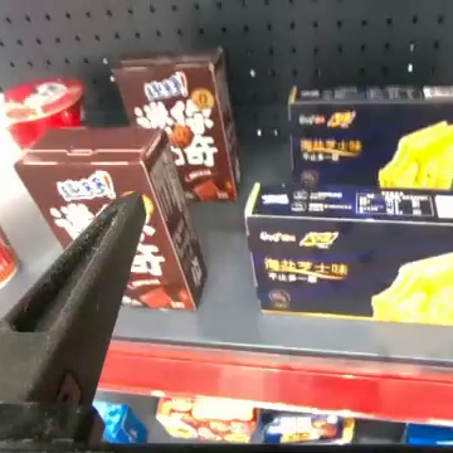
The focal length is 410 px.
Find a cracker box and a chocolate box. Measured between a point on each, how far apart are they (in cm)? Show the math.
Cracker box: pixel (173, 86), depth ≈ 34.8 cm
Chocolate box: pixel (363, 257), depth ≈ 26.6 cm
Difference in the image plane ≈ 19.9 cm
Depth difference = 34.8 - 26.6 = 8.2 cm
Straight-line distance = sqrt(difference in the image plane^2 + depth difference^2) = sqrt(19.9^2 + 8.2^2) = 21.5 cm
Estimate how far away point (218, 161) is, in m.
0.397
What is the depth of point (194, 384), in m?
0.321
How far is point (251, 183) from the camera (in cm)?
45.0
